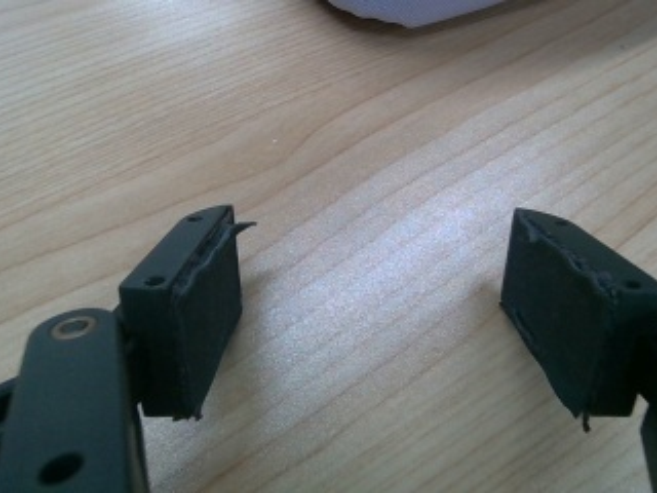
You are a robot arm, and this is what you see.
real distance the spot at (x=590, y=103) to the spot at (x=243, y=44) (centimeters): 11
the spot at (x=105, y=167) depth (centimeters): 12
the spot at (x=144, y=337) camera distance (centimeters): 7
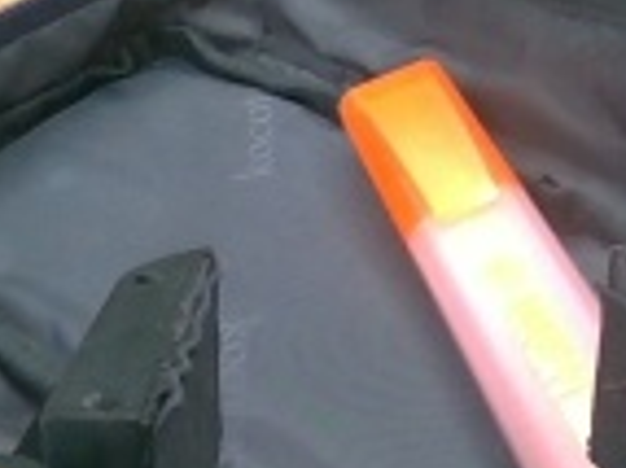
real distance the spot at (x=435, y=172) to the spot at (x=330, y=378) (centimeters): 4
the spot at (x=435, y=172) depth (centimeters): 18
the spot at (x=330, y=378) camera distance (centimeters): 18
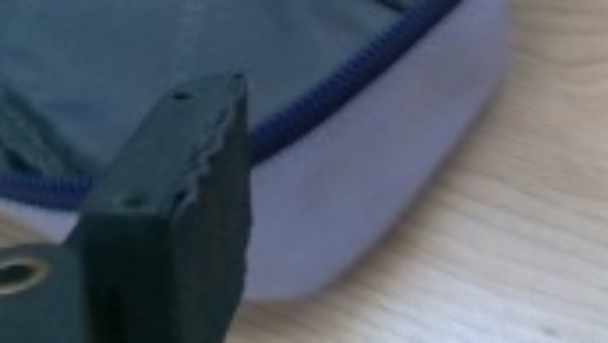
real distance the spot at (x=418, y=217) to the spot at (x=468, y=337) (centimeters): 3
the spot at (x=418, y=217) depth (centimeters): 17
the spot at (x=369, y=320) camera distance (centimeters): 16
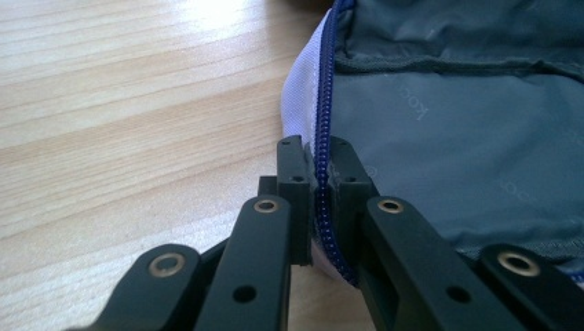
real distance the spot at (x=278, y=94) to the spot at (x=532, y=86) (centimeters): 14
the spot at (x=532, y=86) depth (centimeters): 16
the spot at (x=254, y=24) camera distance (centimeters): 16
